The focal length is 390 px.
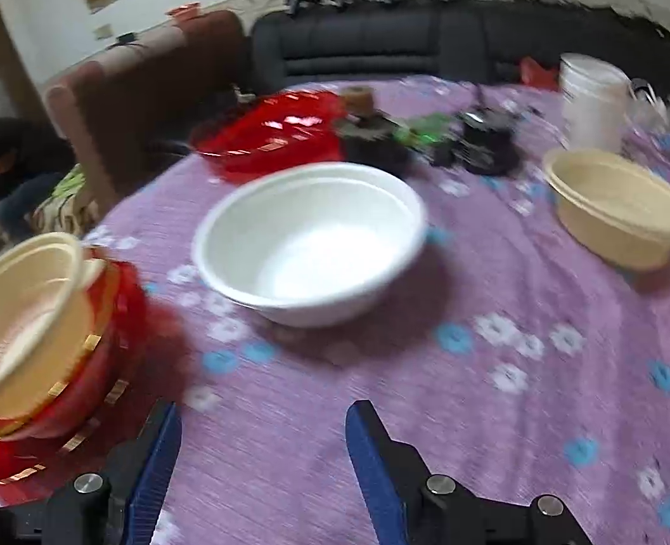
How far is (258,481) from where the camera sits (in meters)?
0.174

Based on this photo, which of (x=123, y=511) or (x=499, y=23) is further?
(x=499, y=23)

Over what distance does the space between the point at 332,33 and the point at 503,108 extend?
1.068 metres

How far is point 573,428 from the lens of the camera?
171 millimetres

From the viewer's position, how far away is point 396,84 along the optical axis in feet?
1.948

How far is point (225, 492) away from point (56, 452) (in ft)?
0.303

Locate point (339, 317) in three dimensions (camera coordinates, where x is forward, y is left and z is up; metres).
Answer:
(0.230, -0.003, -0.026)

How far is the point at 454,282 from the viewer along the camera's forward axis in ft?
0.853

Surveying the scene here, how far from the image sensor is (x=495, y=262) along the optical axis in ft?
0.880

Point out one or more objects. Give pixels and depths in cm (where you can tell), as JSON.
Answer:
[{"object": "white tub", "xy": [588, 100]}, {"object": "white bowl", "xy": [310, 243], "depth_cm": 30.1}]

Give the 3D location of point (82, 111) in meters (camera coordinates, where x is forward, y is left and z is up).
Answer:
(0.979, 0.778, 0.544)

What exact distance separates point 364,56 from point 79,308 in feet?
4.605

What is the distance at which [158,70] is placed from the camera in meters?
1.201

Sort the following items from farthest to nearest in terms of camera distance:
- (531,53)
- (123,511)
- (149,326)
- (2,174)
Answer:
(2,174) > (531,53) > (149,326) > (123,511)

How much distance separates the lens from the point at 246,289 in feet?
0.844

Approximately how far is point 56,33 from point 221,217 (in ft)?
9.726

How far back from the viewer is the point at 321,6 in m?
1.332

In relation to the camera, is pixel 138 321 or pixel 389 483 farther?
pixel 138 321
